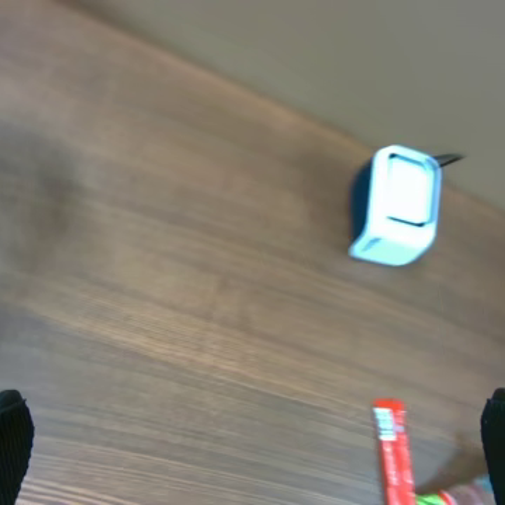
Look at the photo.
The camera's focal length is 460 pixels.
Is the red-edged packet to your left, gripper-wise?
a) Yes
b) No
b)
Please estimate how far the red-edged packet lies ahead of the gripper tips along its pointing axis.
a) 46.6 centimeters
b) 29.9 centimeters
b)
